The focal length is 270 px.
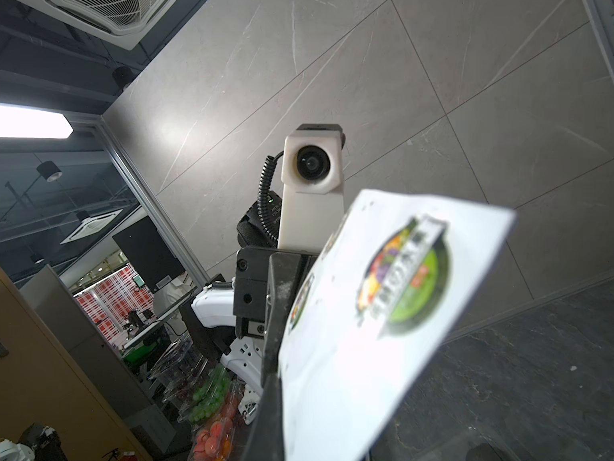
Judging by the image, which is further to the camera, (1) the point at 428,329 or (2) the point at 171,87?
(2) the point at 171,87

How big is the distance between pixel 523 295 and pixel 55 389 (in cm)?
253.4

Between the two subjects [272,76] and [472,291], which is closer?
[472,291]

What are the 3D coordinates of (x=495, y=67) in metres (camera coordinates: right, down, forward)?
(0.378, -0.305, 0.574)

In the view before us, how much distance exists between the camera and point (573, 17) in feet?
1.778

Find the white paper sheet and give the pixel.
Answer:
(353, 379)

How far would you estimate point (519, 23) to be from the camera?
21.72 inches

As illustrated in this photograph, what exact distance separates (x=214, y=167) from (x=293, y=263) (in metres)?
0.606

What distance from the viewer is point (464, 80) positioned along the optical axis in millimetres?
584

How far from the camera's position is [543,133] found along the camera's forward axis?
0.595 metres

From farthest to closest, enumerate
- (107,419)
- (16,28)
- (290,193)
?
(107,419)
(16,28)
(290,193)

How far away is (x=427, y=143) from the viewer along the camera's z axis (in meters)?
0.622

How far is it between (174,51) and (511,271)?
942mm

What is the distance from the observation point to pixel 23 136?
0.473m

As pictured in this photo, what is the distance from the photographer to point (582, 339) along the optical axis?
510 mm

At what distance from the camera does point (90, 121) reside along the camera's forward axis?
638 mm

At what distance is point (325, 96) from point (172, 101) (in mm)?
383

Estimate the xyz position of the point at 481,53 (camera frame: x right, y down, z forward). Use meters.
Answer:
(0.348, -0.331, 0.570)
